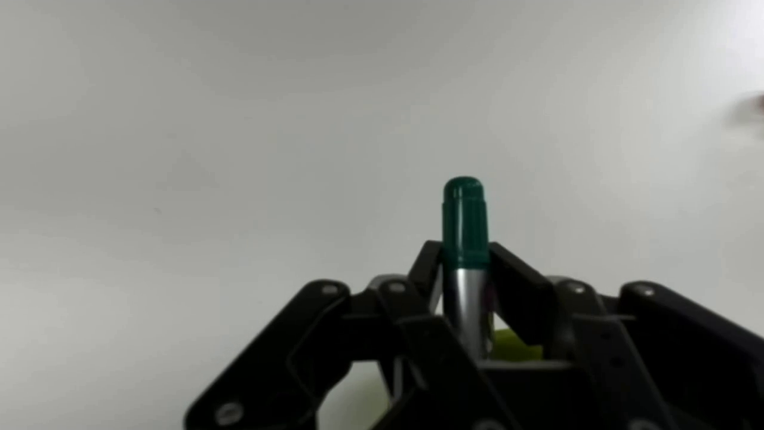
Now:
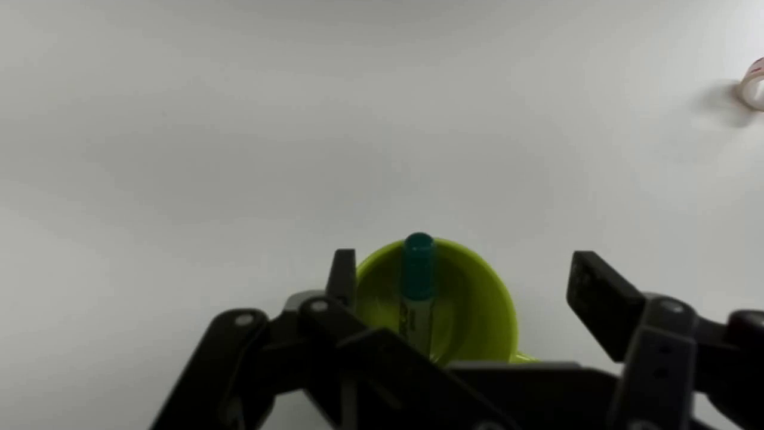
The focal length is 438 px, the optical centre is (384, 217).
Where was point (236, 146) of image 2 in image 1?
[243, 241]
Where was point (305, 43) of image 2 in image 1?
[306, 117]
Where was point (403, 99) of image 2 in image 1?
[422, 161]
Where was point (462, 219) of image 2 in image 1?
hidden
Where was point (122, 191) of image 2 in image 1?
[114, 315]
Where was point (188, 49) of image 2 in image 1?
[178, 141]
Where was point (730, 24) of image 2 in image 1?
[740, 38]
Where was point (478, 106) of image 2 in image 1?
[503, 157]
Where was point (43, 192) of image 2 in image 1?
[18, 331]
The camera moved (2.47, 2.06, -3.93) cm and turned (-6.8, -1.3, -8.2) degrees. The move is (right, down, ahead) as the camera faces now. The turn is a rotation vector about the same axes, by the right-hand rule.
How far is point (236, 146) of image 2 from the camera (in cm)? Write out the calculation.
Same point in image 1: (243, 241)
Lens distortion: small
Corrected for the turn = (243, 241) rotated by (6.8, 1.3, 8.2) degrees = (255, 170)
Disparity in y = 170 - 146 = 24 px
Pixels from centre = 170 - 217 = -47 px
Depth = (focal length * move down - pixels from centre * move ahead) / disparity = (438 * 2.06 - (-47) * (-3.93)) / 24 = (902.28 - 184.71) / 24 = 717.57 / 24 = 29.9 cm
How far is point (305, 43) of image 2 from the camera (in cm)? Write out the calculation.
Same point in image 1: (306, 117)
Lens distortion: small
Corrected for the turn = (306, 117) rotated by (6.8, 1.3, 8.2) degrees = (333, 51)
Disparity in x = 333 - 305 = 28 px
Pixels from centre = 333 - 384 = -51 px
Depth = (focal length * move right - pixels from centre * move ahead) / disparity = (438 * 2.47 - (-51) * (-3.93)) / 28 = (1081.86 - 200.43) / 28 = 881.43 / 28 = 31.5 cm
